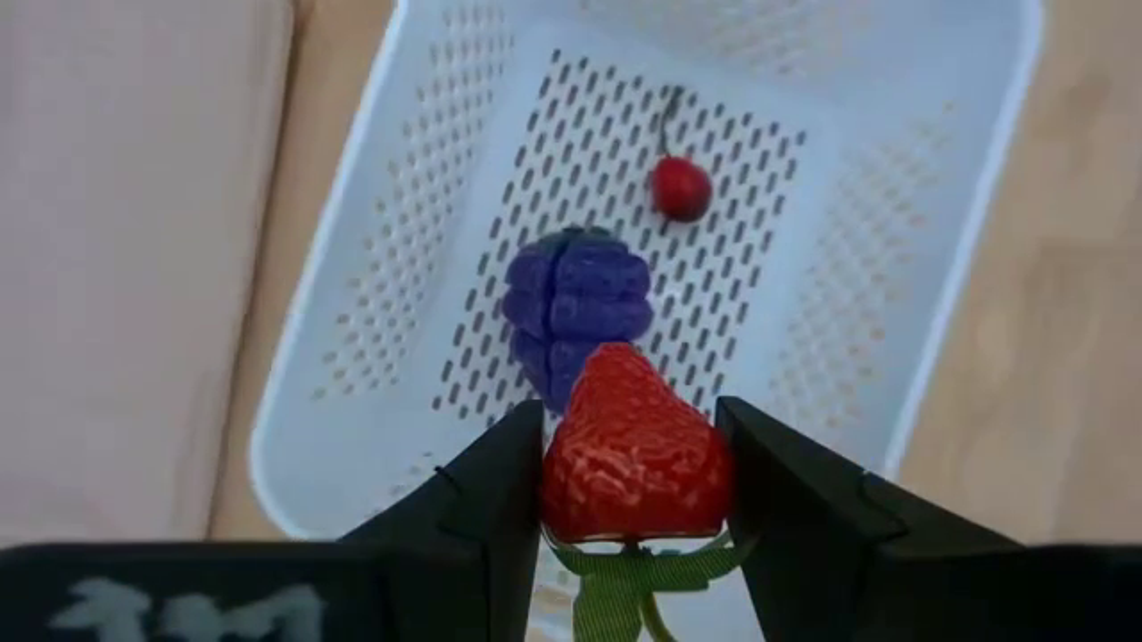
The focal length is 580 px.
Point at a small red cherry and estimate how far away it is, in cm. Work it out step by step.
Pixel: (678, 186)
Endpoints: (680, 157), (680, 222)
Apparent size = 222 − 157 = 65 px
True size ≈ 2.3 cm
Depth = focal length × true size / apparent size = 580 × 2.3 / 65 = 20.5 cm
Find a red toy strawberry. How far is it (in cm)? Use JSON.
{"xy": [634, 453], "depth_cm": 9.1}
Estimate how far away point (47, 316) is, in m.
0.232
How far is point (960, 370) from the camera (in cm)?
23.4
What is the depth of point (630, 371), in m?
0.113
